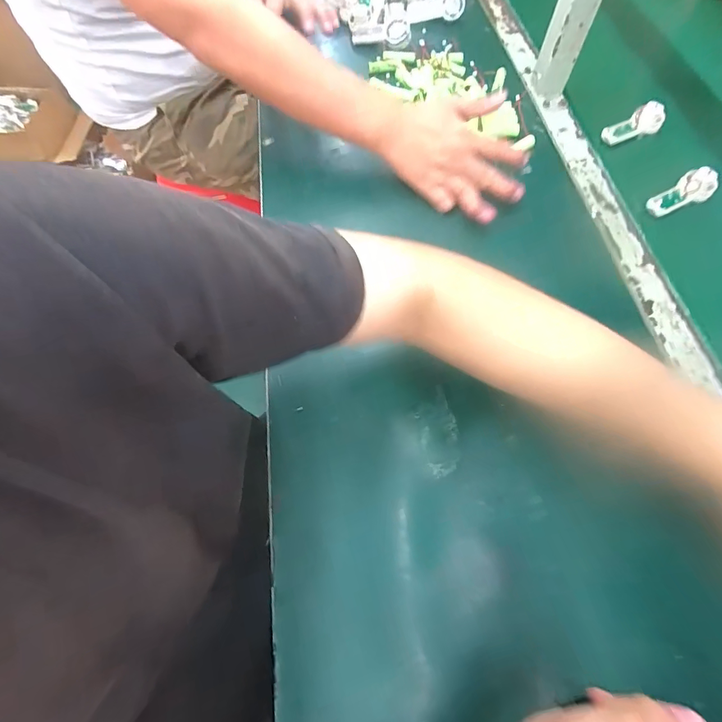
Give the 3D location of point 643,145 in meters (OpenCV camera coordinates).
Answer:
(0.524, -0.399, 0.743)

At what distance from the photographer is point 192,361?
20.8 centimetres

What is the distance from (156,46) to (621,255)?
0.784 m

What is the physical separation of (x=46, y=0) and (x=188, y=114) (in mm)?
228

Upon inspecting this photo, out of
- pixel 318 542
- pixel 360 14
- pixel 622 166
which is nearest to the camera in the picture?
pixel 318 542

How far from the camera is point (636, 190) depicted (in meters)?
0.746

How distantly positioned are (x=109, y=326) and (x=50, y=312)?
1.9cm

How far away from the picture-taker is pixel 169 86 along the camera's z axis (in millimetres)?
719

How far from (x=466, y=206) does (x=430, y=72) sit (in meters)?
0.255

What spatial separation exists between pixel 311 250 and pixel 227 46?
0.352 meters

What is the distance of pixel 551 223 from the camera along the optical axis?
0.514m

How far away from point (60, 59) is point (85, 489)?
0.818 m

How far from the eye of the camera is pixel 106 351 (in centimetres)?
16.4

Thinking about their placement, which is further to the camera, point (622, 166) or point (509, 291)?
point (622, 166)

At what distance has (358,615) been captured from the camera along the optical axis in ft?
1.049

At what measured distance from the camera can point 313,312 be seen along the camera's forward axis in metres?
0.231

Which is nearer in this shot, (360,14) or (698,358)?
(698,358)

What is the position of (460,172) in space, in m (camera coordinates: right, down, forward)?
(0.116, -0.220, 0.467)

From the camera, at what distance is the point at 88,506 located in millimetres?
179

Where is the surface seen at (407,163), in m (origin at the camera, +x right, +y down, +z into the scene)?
(0.055, -0.233, 0.472)

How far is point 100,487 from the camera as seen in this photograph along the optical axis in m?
0.184

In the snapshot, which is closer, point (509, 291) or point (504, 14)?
point (509, 291)

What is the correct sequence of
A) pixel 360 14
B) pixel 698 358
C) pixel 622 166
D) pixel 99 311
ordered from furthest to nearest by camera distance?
pixel 622 166 > pixel 360 14 > pixel 698 358 > pixel 99 311
